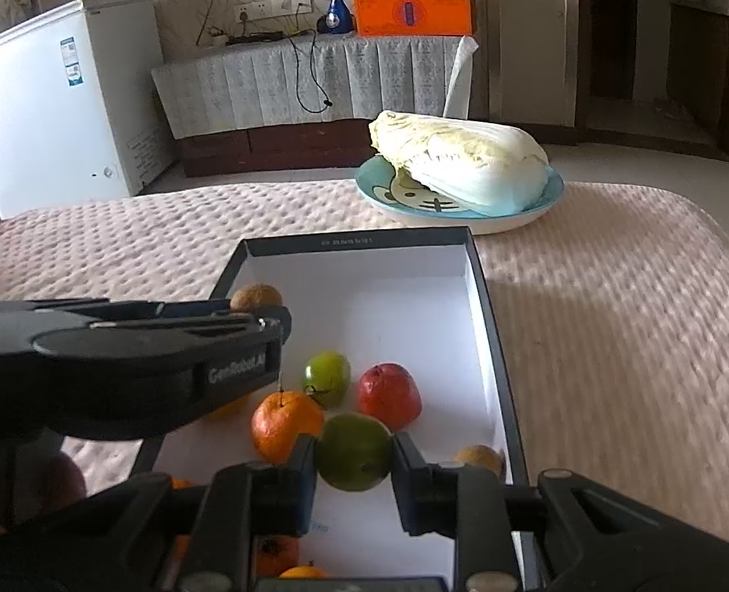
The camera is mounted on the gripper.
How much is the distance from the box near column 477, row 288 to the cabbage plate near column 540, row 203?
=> 6.5 inches
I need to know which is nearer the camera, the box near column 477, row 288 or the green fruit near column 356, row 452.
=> the green fruit
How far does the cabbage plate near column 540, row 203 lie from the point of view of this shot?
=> 16.4 inches
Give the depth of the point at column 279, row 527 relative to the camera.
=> 3.5 inches
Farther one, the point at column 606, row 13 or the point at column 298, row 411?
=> the point at column 606, row 13
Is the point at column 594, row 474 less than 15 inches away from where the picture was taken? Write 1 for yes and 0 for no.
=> 1
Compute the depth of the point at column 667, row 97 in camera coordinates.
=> 106.4 inches
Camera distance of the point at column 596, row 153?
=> 77.4 inches
